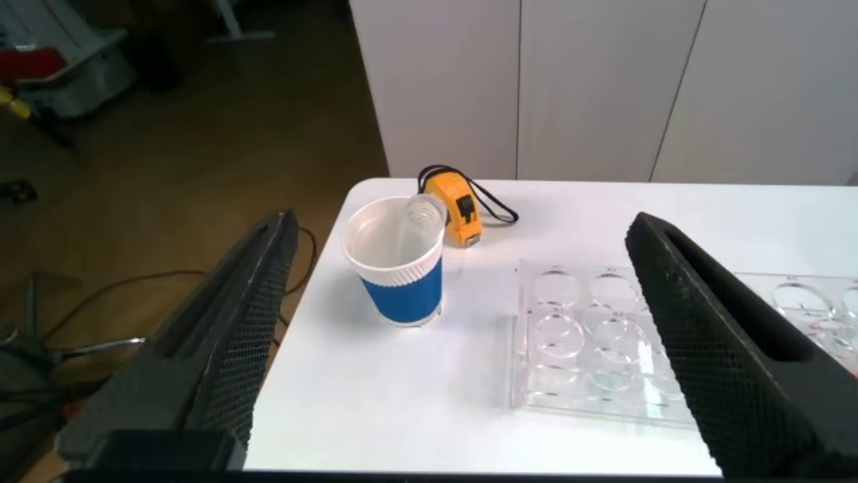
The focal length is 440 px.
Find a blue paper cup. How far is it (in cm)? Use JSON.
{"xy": [396, 262], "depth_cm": 31.5}
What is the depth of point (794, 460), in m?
0.065
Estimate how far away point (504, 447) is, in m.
0.296
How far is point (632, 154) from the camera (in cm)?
123.2
